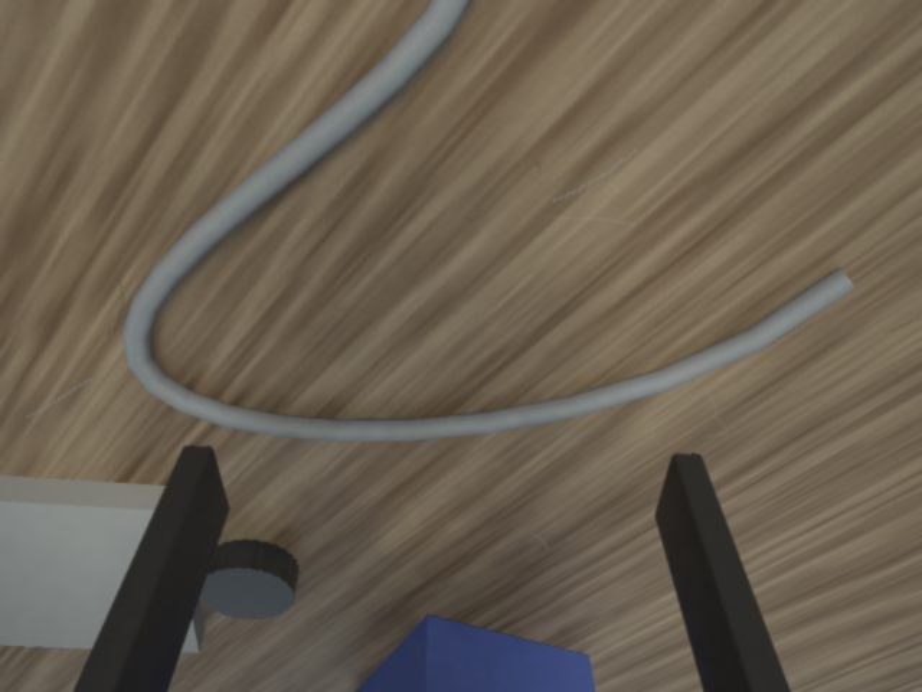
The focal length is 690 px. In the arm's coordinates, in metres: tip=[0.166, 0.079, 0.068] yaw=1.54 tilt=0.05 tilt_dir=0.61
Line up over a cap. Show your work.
Cap: pixel (251, 580)
Spot straight below the gripper: (440, 274)
Offset right in the image ≈ -0.063 m
Offset up in the image ≈ -0.115 m
Image right, in the arm's axes = (cos(yaw), sin(yaw)) = (cos(1.54), sin(1.54)) = (0.031, 1.000)
Image up, in the arm's axes = (-sin(yaw), cos(yaw)) = (-1.000, 0.031)
Move = offset right × image right + offset up × image up = -0.063 × (0.031, 1.000) + (-0.115) × (-1.000, 0.031) = (0.113, -0.067) m
New position = tip + move = (0.166, 0.079) + (0.113, -0.067) = (0.279, 0.012) m
Length of the move = √(0.113² + (-0.067)²) = 0.131 m
Already lined up (within 0.02 m)? 0.131 ≥ 0.02, so no
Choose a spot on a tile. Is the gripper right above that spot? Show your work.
Tile: pixel (69, 558)
Spot straight below the gripper: (440, 274)
Offset right in the image ≈ -0.121 m
Offset up in the image ≈ -0.104 m
Image right, in the arm's axes = (cos(yaw), sin(yaw)) = (cos(1.54), sin(1.54)) = (0.031, 1.000)
Image up, in the arm's axes = (-sin(yaw), cos(yaw)) = (-1.000, 0.031)
Move = offset right × image right + offset up × image up = -0.121 × (0.031, 1.000) + (-0.104) × (-1.000, 0.031) = (0.100, -0.124) m
New position = tip + move = (0.166, 0.079) + (0.100, -0.124) = (0.266, -0.045) m
Length of the move = √(0.100² + (-0.124)²) = 0.159 m
Lined up (within 0.02 m)? 0.159 ≥ 0.02, so no
